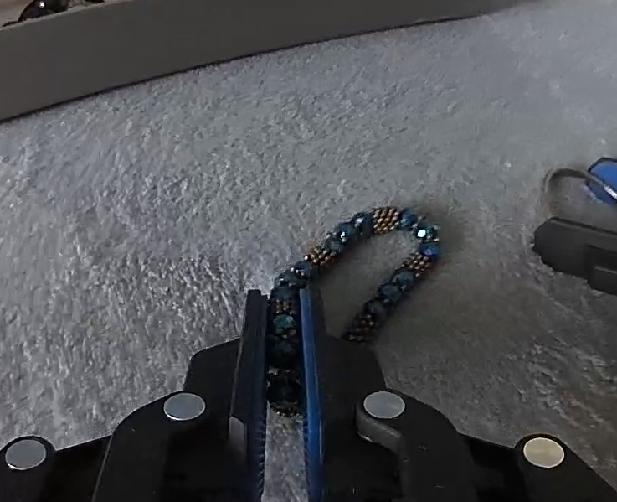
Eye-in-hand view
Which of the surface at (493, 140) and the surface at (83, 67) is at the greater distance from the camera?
the surface at (493, 140)
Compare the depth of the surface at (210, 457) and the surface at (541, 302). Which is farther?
the surface at (541, 302)
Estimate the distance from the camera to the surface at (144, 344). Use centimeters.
12.2 centimetres
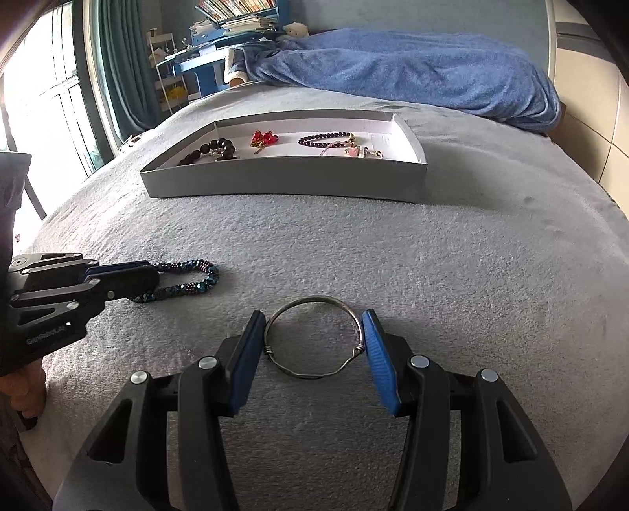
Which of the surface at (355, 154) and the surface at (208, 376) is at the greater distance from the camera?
the surface at (355, 154)
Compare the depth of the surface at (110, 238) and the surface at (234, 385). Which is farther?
the surface at (110, 238)
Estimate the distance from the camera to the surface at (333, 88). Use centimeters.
75.1 centimetres
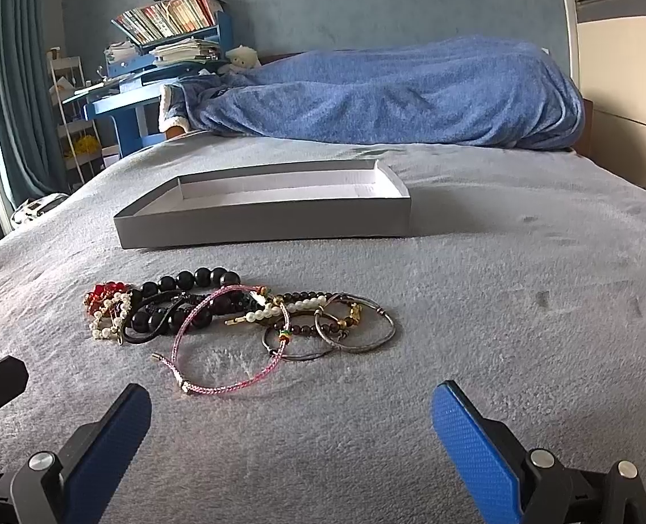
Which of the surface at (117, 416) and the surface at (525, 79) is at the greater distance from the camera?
the surface at (525, 79)
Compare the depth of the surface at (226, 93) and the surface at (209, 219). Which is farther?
the surface at (226, 93)
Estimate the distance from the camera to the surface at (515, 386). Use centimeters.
15.2 centimetres
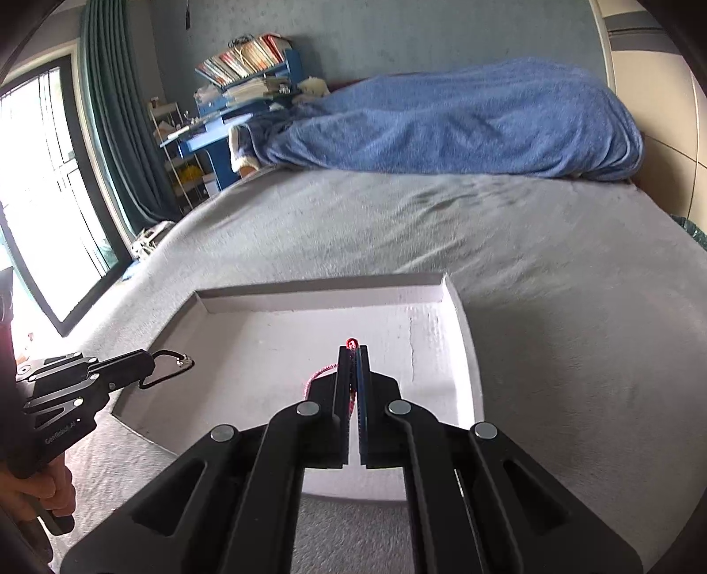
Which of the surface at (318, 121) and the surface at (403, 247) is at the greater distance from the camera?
the surface at (318, 121)
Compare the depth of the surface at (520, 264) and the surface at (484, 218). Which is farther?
the surface at (484, 218)
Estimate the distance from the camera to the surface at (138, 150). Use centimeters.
130.7 centimetres
